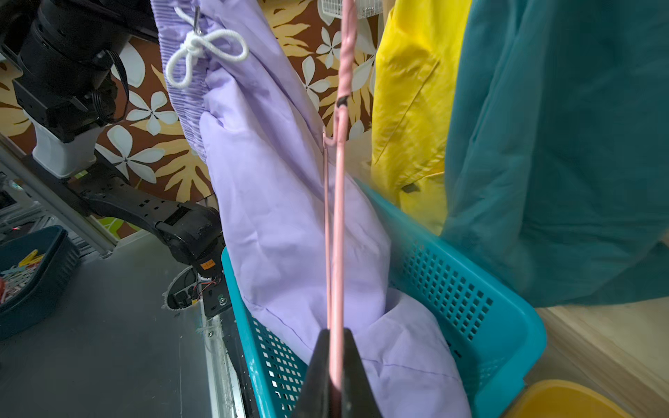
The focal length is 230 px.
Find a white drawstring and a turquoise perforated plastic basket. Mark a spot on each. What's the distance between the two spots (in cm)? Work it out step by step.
White drawstring: pixel (191, 51), depth ≈ 17.7 cm
Turquoise perforated plastic basket: pixel (491, 325), depth ≈ 26.0 cm
Gap in the image plane ≈ 36.6 cm
Depth gap = 26.0 − 17.7 = 8.3 cm
Straight-line distance = √(gap in the image plane² + depth gap²) = √(36.6² + 8.3²) = 37.5 cm
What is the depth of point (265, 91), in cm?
19.9
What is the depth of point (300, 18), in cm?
62.1
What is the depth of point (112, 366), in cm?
38.5
